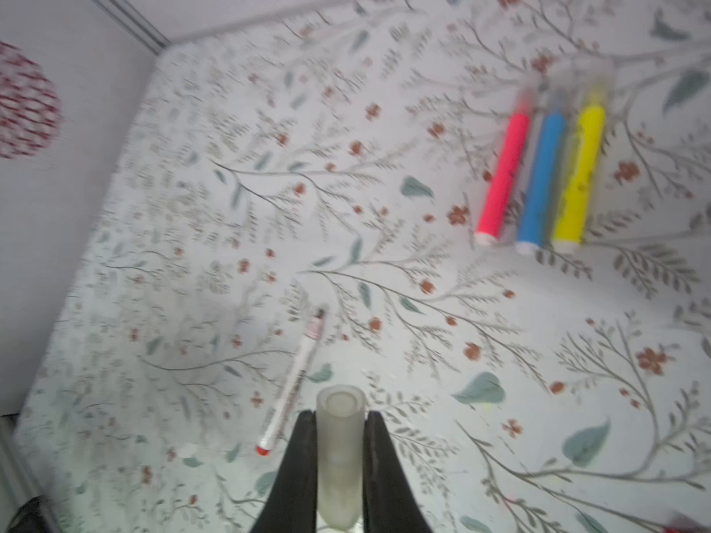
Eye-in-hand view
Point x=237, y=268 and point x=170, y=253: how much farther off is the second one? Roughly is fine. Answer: 0.06 metres more distance.
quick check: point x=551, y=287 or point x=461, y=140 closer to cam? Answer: Closer: point x=551, y=287
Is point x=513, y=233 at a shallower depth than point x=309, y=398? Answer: yes
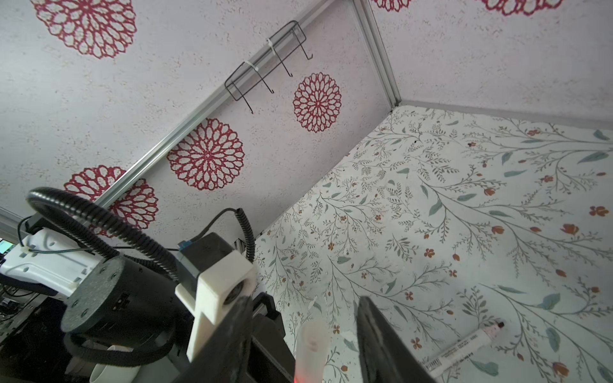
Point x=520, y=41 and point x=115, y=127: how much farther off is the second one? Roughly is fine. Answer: 0.13 metres more distance.
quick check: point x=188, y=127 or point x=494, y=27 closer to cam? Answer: Closer: point x=494, y=27
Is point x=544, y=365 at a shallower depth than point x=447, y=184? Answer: yes
